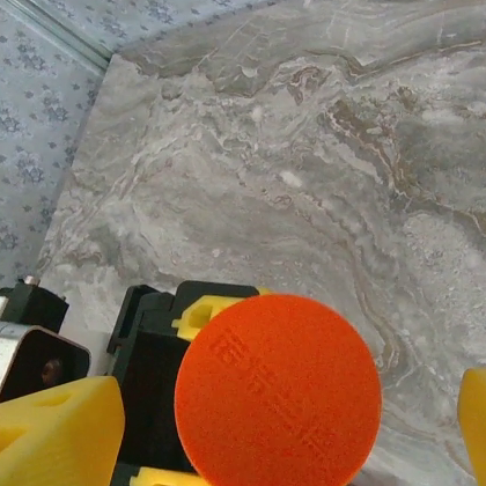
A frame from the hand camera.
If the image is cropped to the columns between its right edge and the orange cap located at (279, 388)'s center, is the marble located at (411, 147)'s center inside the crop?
yes
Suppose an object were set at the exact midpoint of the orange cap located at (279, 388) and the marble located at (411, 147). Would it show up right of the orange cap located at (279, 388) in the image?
yes
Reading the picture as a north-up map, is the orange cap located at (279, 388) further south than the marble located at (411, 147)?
yes
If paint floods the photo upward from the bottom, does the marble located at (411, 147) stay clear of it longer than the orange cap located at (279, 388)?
yes
